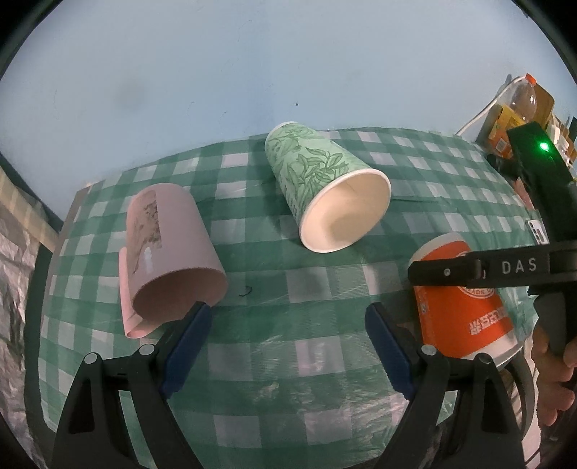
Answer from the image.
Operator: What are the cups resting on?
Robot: They are on a table covered with a green-and-white checked cloth.
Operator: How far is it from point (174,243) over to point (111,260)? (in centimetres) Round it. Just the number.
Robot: 14
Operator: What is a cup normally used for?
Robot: A cup is normally used for holding drinks.
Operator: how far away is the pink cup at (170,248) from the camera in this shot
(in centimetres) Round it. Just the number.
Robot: 12
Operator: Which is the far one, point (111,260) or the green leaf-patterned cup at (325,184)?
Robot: point (111,260)
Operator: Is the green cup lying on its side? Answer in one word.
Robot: Yes
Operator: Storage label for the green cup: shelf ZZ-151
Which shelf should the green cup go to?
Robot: The green cup should go to shelf ZZ-151.
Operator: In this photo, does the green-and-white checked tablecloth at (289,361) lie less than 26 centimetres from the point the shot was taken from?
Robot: yes
